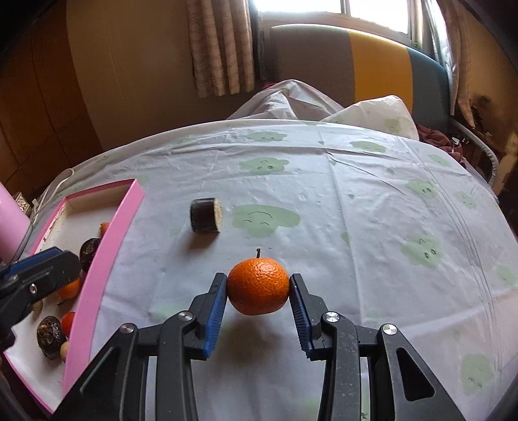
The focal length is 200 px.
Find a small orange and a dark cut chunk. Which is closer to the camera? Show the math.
Small orange: at (258, 286), depth ~ 10.4 cm
Dark cut chunk: at (206, 215), depth ~ 17.5 cm
Depths: 10.4 < 17.5
Closer to the camera: small orange
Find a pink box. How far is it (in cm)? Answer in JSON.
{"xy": [96, 268], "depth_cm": 14.2}
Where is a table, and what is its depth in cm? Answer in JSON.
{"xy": [356, 194], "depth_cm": 21.3}
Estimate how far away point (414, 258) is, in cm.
14.8
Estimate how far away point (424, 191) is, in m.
0.207
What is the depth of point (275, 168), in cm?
25.7
